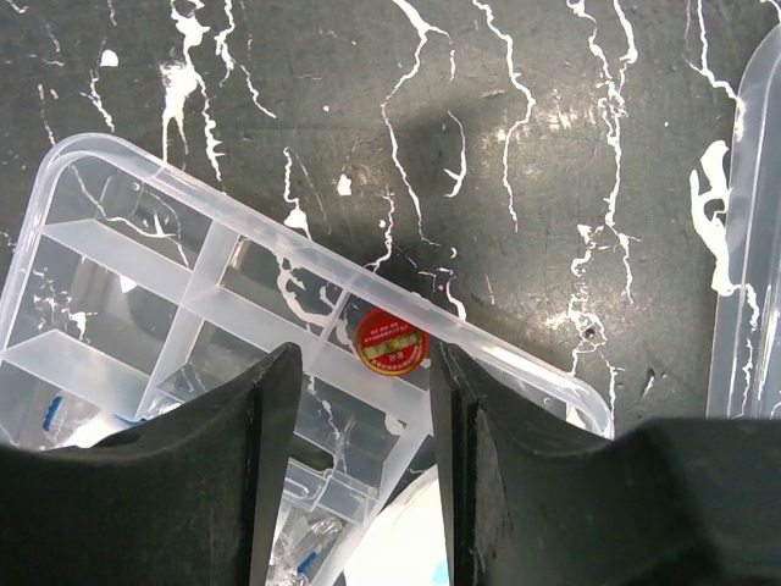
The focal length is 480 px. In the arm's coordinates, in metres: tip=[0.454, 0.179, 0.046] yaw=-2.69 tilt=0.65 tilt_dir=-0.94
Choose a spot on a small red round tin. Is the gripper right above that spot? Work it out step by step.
Small red round tin: at (391, 342)
Going straight down, the gripper lands at: (374, 331)
Error right in the picture ≈ 0.006 m
Error up in the picture ≈ -0.004 m
Picture right, in the arm's axes = (cos(yaw), sin(yaw)) = (cos(-2.69), sin(-2.69)) = (-0.900, -0.436)
Picture up, in the arm's axes = (-sin(yaw), cos(yaw)) = (0.436, -0.900)
Move = error right × picture right + error up × picture up = 0.006 × (-0.900, -0.436) + (-0.004) × (0.436, -0.900) = (-0.007, 0.001) m
Goal = tip + move = (0.454, 0.179) + (-0.007, 0.001) = (0.447, 0.180) m
Length of the move = √((-0.007)² + 0.001²) = 0.007 m
Lined up (within 0.02 m)? 0.007 < 0.02, so yes
